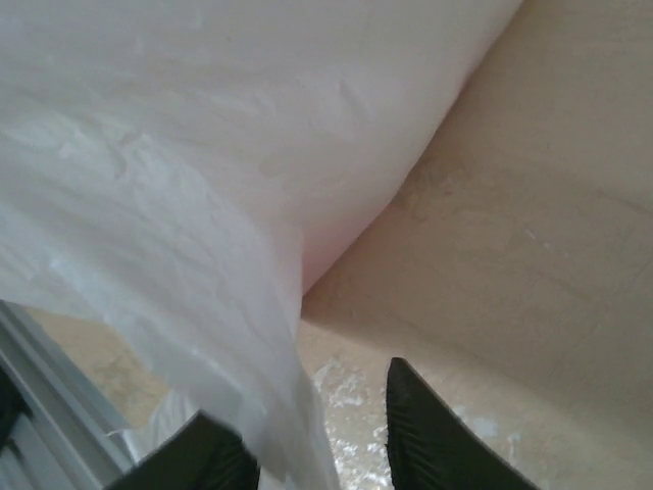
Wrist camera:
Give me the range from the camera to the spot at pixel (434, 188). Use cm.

21.8

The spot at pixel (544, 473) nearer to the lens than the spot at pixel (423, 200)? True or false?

true

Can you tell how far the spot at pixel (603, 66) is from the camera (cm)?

19.2

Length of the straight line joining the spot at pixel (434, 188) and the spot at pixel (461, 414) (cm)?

11.4

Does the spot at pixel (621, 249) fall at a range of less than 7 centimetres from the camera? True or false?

false

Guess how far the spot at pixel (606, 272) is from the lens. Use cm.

17.0

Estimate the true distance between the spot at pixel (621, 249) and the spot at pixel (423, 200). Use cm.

9.1

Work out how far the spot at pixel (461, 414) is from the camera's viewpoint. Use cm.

18.3

